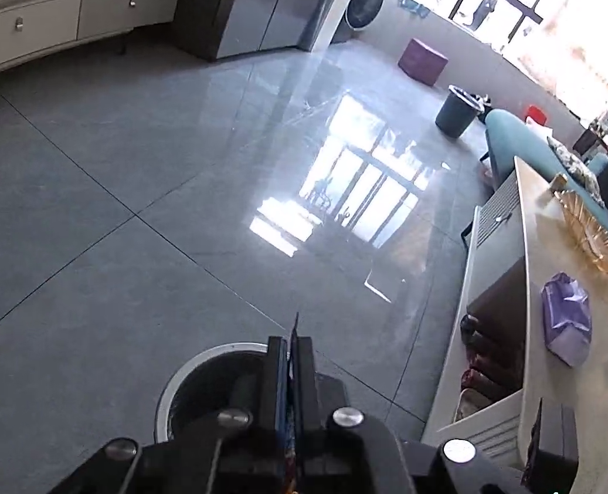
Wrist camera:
Of pixel (x=206, y=427) and pixel (x=128, y=85), the one in front from the camera's view is pixel (x=206, y=427).
Of pixel (x=254, y=444) and pixel (x=432, y=241), the one in front from the camera's view is pixel (x=254, y=444).
Of pixel (x=148, y=228) and pixel (x=589, y=328), the one in front from the camera's view is pixel (x=589, y=328).
Along the camera's viewing axis, pixel (x=447, y=9) is 286.9 cm out.
Pixel (x=589, y=328) and pixel (x=447, y=9) sit about 365.2 cm from each other.
A string stretched from pixel (x=254, y=444) to pixel (x=206, y=427) would measure 1.2 cm.
